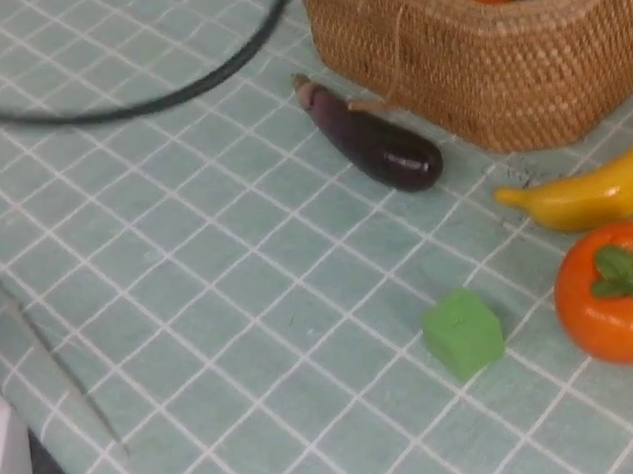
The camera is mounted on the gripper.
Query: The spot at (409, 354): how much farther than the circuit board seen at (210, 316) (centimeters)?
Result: The camera can't see the circuit board from here.
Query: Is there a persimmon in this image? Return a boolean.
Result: true
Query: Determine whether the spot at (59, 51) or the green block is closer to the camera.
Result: the green block
